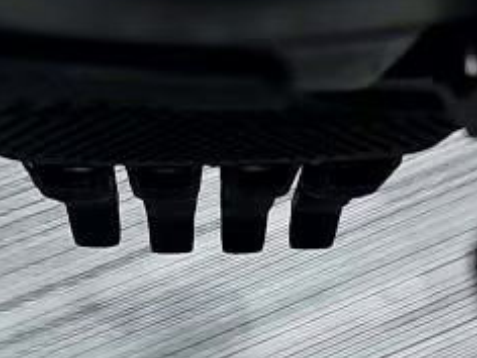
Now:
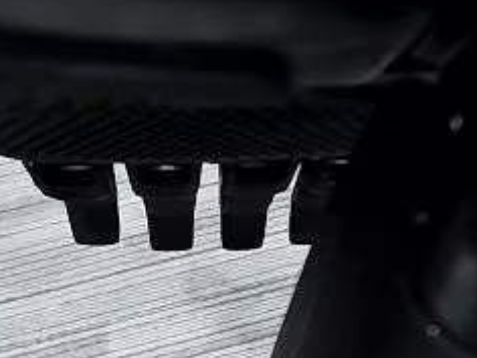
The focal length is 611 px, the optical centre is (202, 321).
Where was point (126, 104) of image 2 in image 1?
on the gripper
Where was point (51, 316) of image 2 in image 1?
out of view
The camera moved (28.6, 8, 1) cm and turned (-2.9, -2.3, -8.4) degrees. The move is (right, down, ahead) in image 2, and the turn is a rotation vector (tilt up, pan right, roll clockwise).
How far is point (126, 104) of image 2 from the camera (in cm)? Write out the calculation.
Same point in image 1: it moves with the camera, so can't triangulate
Estimated depth ≈ 6.3 cm
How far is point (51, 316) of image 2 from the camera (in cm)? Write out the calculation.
Same point in image 1: out of view, so can't triangulate
Estimated depth ≈ 61.0 cm
